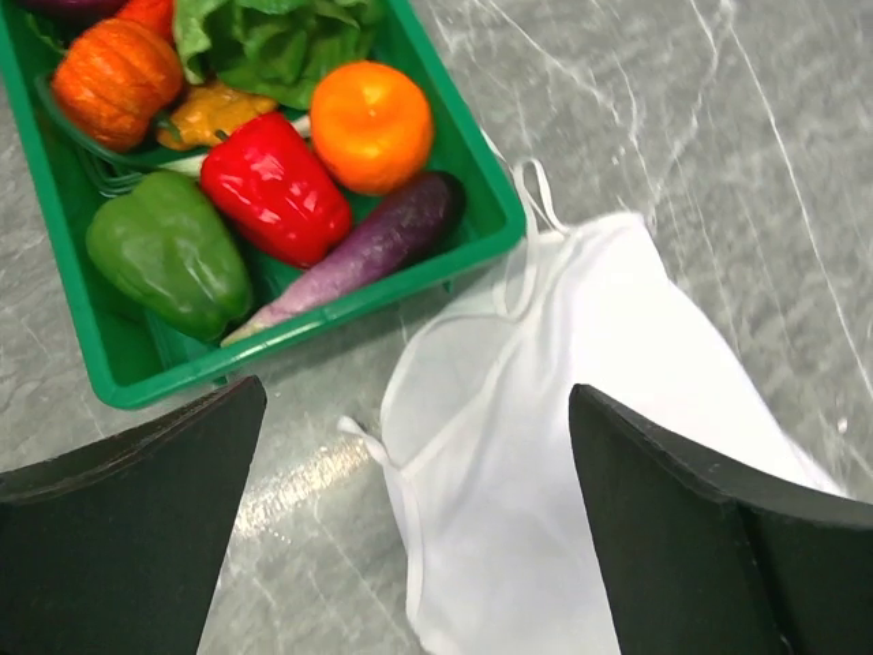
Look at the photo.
width of the orange seen at (371,119)?
a) 7.4 centimetres
b) 14.8 centimetres
Answer:
a
I'm wondering whether the red pepper seen at (262,176) is less wide than 14 centimetres.
a) Yes
b) No
Answer:
a
Along the viewing direction, how far away is the purple eggplant seen at (413,217)?
a) 31.3 centimetres
b) 47.7 centimetres
Answer:
a
Guess how far the red pepper seen at (262,176) is from the lens.
a) 29.7 centimetres
b) 6.4 centimetres
c) 13.8 centimetres
Answer:
a
